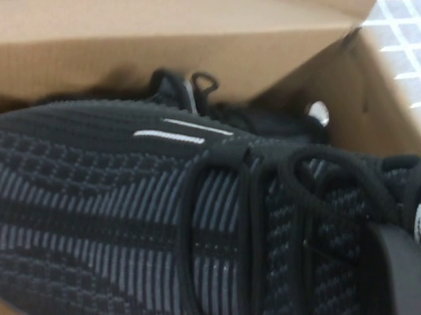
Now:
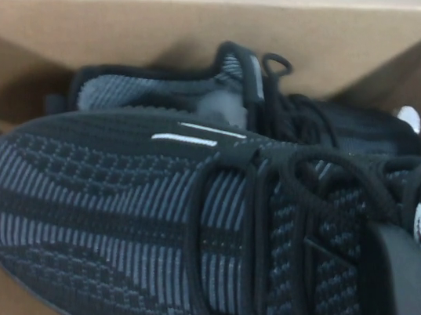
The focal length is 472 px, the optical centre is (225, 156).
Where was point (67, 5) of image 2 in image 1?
[15, 48]
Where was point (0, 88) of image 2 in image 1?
out of view
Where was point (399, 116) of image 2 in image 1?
[310, 113]
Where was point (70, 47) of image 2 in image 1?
[18, 81]
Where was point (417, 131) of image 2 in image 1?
[325, 125]
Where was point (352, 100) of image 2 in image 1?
[270, 101]
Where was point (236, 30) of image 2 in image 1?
[167, 55]
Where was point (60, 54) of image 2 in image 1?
[9, 88]
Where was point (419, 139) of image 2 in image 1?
[327, 131]
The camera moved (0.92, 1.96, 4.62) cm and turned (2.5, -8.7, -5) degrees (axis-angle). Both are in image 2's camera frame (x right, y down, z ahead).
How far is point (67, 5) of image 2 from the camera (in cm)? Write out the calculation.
In image 1: (15, 48)
Lens distortion: small
Corrected for the turn = (15, 48) rotated by (-2.5, 8.7, 5) degrees = (106, 61)
Shift in y = 61 - 5 = 56 px
Pixels from centre = 61 - 156 = -95 px
Depth = (focal length × move down - pixels from centre × move ahead) / shift = (472 × 1.96 - (-95) × 4.62) / 56 = (925.12 - (-438.9)) / 56 = 1364.02 / 56 = 24.4 cm
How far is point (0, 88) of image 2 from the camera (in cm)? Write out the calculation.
In image 1: out of view, so can't triangulate
Depth by eye ≈ 28.8 cm
